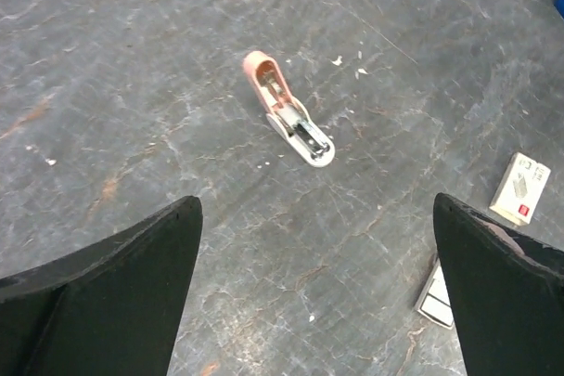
Lateral offset, tool tip to the box near [515, 201]?
=> right: 16.5 cm
Tell me how much farther the gripper must advance to line up with the box near [515, 201].
=> 10.0 cm
